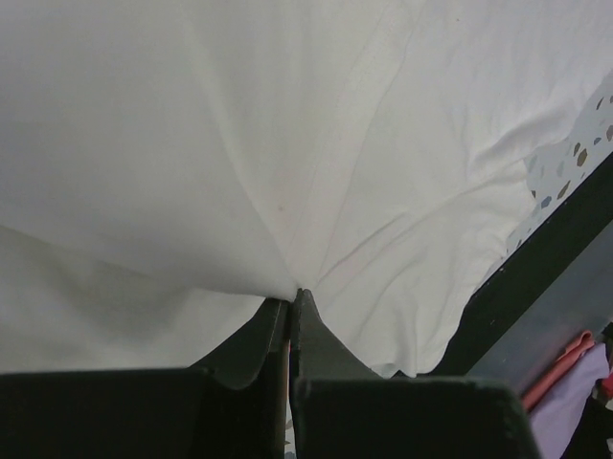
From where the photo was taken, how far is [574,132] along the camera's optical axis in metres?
0.295

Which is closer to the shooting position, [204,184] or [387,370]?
[204,184]

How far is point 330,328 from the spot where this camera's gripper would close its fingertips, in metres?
0.089

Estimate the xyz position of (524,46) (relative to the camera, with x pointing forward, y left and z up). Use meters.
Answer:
(0.212, -0.122, 0.107)

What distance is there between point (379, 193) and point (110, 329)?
0.461 ft

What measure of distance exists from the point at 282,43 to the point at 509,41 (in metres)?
0.144

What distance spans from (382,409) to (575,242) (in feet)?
1.511

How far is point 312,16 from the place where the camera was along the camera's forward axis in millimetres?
135

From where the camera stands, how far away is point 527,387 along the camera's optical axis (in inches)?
22.40

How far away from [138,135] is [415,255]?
183 mm

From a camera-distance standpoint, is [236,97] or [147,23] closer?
[147,23]

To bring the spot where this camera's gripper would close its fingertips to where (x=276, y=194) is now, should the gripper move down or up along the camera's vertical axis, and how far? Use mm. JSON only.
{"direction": "up", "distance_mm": 41}

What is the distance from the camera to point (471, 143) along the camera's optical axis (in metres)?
0.227

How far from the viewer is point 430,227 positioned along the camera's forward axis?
24.1cm

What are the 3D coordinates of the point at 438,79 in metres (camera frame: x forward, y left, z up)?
(0.187, -0.063, 0.077)

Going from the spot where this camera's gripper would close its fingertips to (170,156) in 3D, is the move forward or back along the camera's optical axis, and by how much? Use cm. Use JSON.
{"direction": "back", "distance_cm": 2.2}

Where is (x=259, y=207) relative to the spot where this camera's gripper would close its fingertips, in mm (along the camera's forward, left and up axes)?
(10, 14, 35)

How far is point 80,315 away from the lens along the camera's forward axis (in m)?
0.135

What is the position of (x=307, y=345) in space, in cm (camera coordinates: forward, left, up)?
(8.7, 0.1, -2.6)

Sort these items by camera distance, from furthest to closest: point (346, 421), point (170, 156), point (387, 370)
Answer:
point (387, 370) → point (170, 156) → point (346, 421)

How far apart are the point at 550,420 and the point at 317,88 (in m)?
0.692

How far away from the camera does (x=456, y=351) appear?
0.360 meters

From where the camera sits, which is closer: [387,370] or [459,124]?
[459,124]

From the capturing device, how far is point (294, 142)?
0.155 m

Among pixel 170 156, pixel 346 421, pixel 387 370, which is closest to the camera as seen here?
pixel 346 421

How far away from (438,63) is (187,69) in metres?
0.124

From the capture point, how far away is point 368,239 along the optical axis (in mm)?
209
